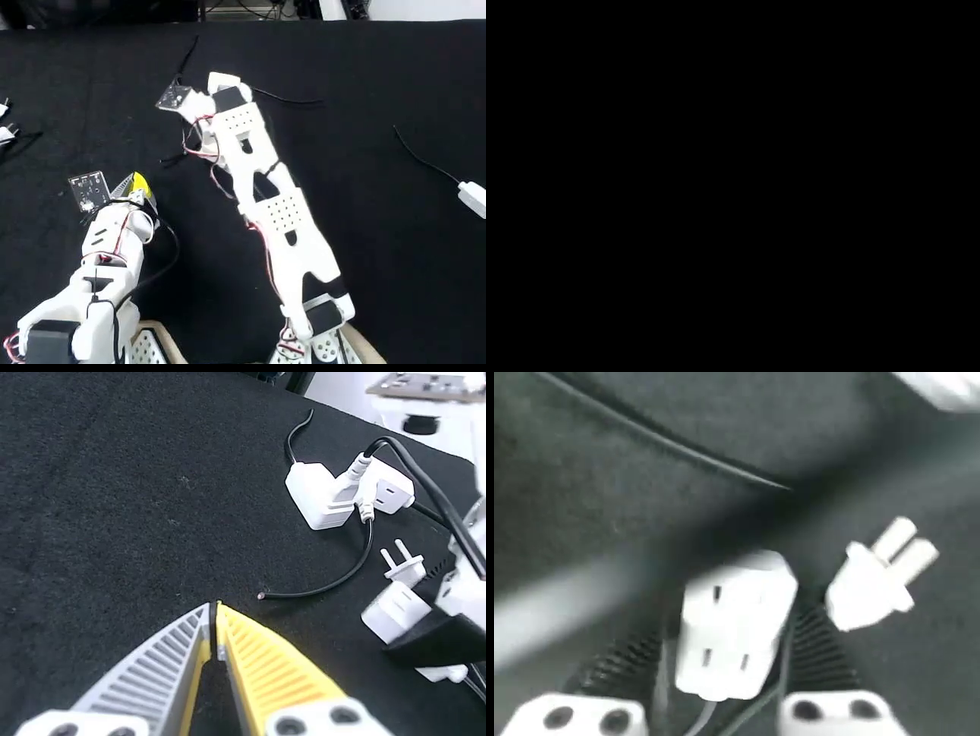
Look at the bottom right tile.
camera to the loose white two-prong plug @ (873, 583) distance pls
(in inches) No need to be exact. 4 in
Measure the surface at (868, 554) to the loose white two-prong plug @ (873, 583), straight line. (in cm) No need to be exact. 1 cm
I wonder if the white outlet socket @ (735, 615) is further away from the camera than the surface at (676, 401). Yes
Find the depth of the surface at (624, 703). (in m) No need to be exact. 0.08 m
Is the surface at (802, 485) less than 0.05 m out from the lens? No
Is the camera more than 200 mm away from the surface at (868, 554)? No
